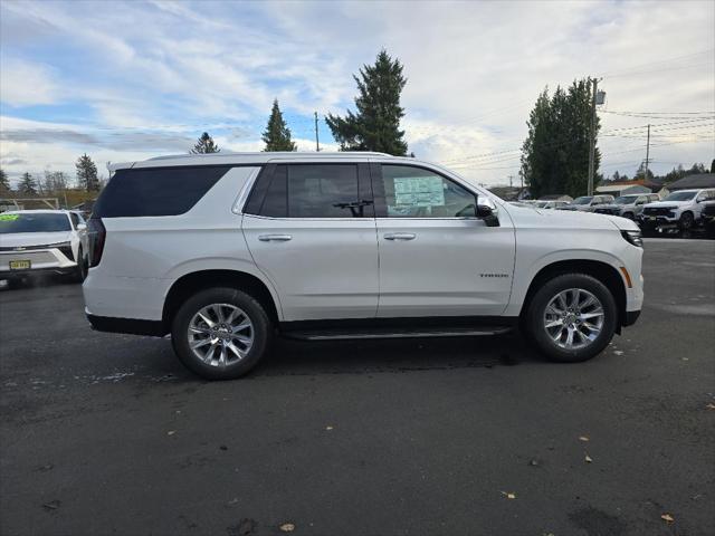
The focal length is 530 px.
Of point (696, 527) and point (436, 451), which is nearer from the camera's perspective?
point (696, 527)

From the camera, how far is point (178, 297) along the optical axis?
4.75 meters

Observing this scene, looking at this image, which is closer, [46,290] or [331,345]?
[331,345]

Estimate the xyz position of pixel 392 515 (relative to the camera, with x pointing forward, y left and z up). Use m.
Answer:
(2.71, -0.18, -1.27)

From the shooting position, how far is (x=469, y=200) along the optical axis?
487 cm

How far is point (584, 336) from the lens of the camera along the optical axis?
497 cm

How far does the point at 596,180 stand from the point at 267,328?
60626mm

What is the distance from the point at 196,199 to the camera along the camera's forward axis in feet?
15.3

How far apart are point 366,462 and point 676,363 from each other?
343cm

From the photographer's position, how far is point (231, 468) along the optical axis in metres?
3.20

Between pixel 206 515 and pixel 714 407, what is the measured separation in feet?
12.1

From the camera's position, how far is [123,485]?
9.95 feet

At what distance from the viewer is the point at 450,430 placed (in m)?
3.65

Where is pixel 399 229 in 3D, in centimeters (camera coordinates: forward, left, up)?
(471, -37, 34)

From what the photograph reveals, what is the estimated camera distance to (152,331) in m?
4.64

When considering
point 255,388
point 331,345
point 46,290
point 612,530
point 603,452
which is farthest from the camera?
point 46,290

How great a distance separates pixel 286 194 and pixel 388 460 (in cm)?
251

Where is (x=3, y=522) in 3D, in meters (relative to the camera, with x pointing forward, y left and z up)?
(2.71, 1.81, -1.30)

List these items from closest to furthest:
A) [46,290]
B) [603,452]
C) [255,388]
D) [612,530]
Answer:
[612,530]
[603,452]
[255,388]
[46,290]

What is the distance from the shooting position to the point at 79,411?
4137 millimetres

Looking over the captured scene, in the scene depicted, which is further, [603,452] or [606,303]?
[606,303]

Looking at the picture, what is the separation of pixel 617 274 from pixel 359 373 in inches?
102

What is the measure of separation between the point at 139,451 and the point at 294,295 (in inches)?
70.4
